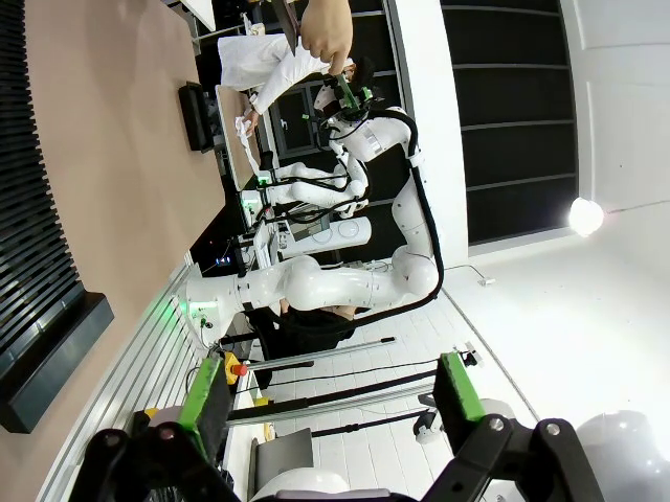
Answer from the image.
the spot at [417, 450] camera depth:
277 cm
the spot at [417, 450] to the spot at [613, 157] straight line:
460 cm
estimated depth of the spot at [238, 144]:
218 cm
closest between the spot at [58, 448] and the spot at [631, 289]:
the spot at [58, 448]
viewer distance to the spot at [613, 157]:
415 cm
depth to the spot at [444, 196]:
480 cm
